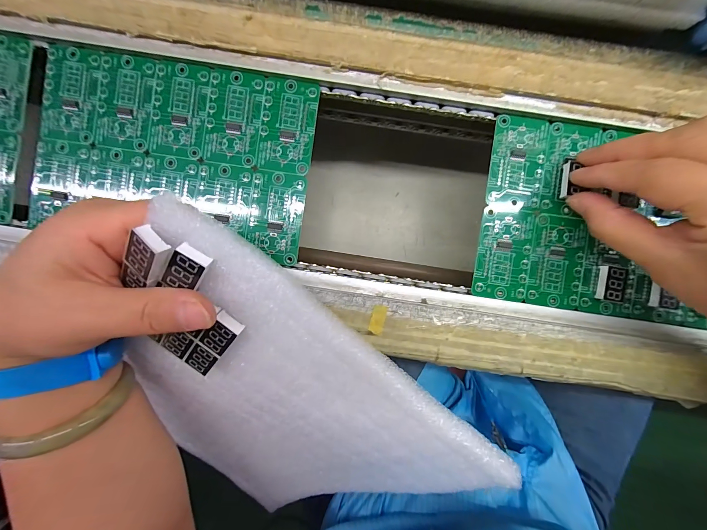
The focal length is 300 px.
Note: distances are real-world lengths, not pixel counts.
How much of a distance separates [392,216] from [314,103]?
13.9 centimetres

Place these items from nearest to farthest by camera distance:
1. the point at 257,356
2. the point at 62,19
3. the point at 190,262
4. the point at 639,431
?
the point at 190,262, the point at 257,356, the point at 62,19, the point at 639,431

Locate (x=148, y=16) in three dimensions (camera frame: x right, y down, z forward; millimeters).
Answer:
(-130, -157, 187)

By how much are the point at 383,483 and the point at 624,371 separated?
17.5 cm

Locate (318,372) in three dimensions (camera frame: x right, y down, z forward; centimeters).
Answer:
(-1.7, 5.4, 14.9)

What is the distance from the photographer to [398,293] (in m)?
0.196

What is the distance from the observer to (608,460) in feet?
1.195

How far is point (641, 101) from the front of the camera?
0.629 ft

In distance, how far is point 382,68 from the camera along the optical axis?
191mm

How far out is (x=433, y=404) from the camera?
141 mm

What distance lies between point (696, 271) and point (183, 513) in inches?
14.96

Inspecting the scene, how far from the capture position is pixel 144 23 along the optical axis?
0.188 meters

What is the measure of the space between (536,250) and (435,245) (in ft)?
0.365

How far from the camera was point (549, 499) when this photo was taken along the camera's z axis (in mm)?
300

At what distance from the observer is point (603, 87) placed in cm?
19.0

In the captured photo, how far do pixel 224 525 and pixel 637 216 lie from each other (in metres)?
0.621

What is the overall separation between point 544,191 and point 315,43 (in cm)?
18.0

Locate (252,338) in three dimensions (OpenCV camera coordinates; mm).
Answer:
(-51, 37, 149)

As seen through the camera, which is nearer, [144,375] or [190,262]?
[190,262]

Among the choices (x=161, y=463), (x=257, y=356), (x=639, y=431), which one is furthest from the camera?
(x=639, y=431)

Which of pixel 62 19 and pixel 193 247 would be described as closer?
pixel 193 247

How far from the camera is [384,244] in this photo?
0.303 meters
